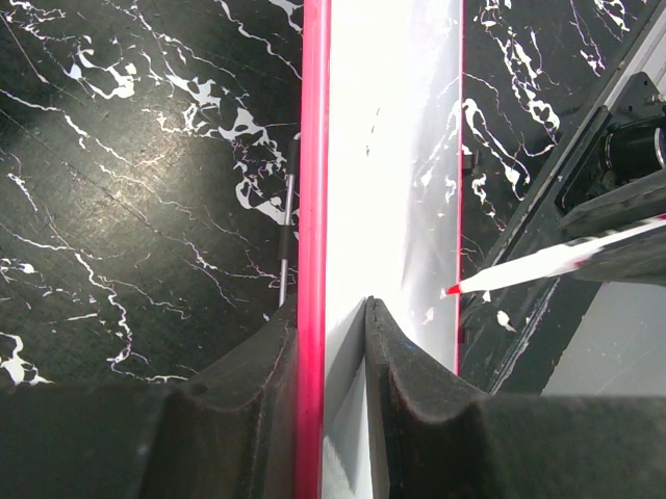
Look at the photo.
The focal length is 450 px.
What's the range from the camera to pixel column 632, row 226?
~141mm

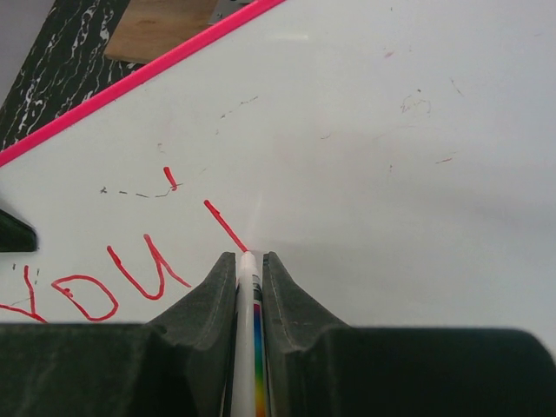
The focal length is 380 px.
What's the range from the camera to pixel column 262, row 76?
~167mm

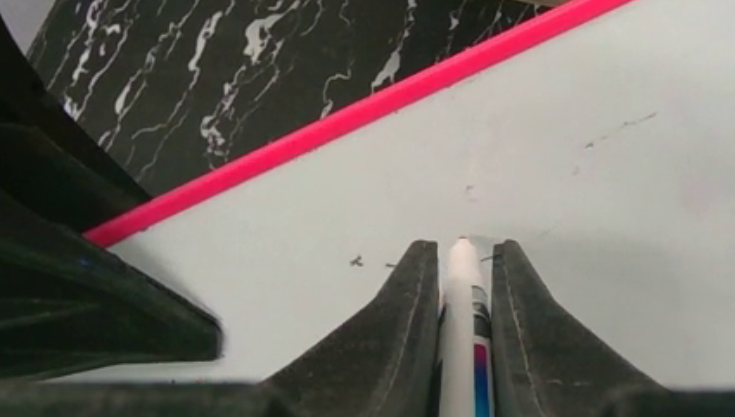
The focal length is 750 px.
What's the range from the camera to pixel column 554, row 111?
~190mm

